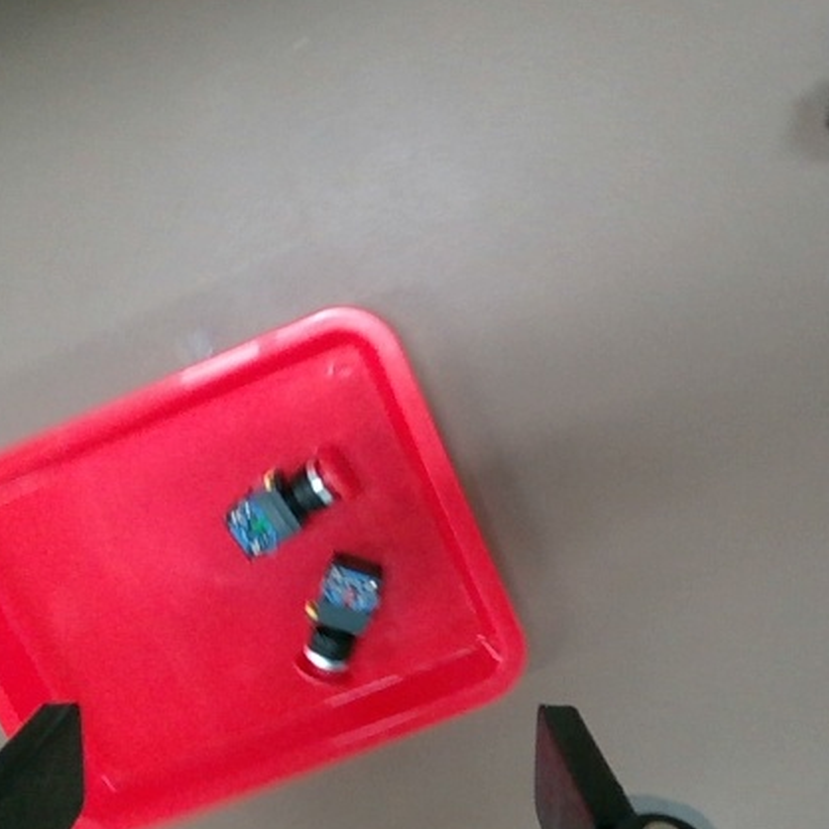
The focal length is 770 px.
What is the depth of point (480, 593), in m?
0.469
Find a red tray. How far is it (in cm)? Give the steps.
Location: (18, 540)
Edge pixels: (131, 394), (292, 774)
Apparent span = sqrt((292 - 131)^2 + (774 - 394)^2) = 413 px
Real span: about 26.2 cm
Distance = focal length * real span / apparent span = 770 * 26.2 / 413 = 48.8 cm
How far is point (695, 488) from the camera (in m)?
0.482
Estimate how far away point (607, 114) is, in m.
0.446
